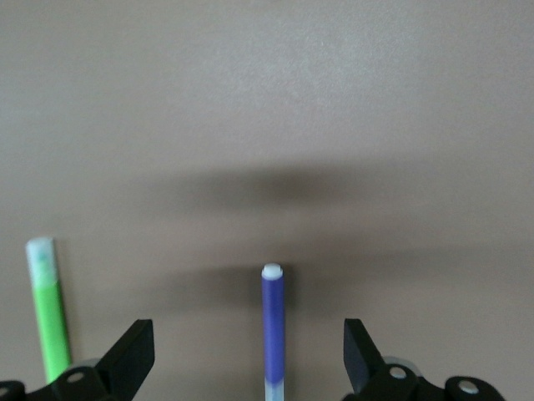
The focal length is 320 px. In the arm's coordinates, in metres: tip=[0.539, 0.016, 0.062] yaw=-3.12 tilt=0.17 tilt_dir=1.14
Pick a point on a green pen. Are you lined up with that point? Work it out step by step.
Green pen: at (54, 348)
Where the gripper would land: (262, 265)
Offset right in the image ≈ -0.172 m
Offset up in the image ≈ -0.073 m
Image right, in the arm's axes = (cos(yaw), sin(yaw)) = (cos(-3.12), sin(-3.12)) = (-1.000, -0.022)
Image up, in the arm's axes = (-sin(yaw), cos(yaw)) = (0.022, -1.000)
Move = offset right · image right + offset up · image up = -0.172 · (-1.000, -0.022) + (-0.073) · (0.022, -1.000) = (0.170, 0.077) m
Target = tip + move = (0.539, 0.016) + (0.170, 0.077) = (0.709, 0.093) m
Distance to move = √(0.170² + 0.077²) = 0.187 m
Lined up (within 0.02 m)? 0.187 ≥ 0.02, so no
